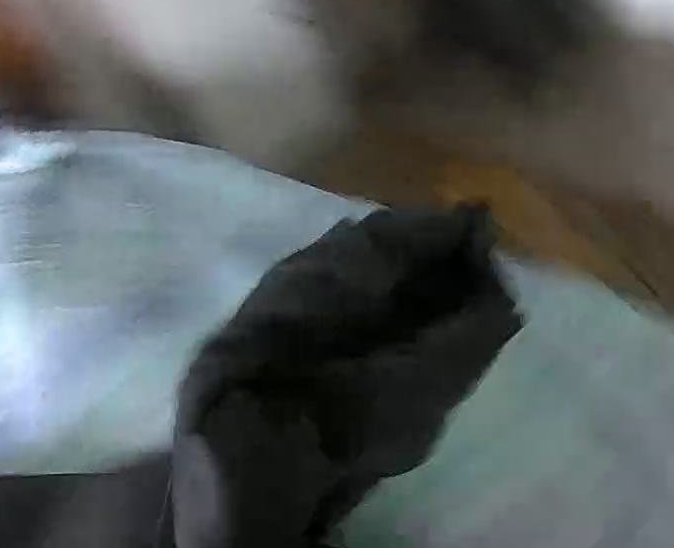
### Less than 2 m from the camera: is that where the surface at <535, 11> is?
Yes

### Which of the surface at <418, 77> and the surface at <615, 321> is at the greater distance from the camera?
surface at <418, 77>

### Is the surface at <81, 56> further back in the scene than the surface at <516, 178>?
Yes

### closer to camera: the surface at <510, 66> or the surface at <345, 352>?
surface at <345, 352>

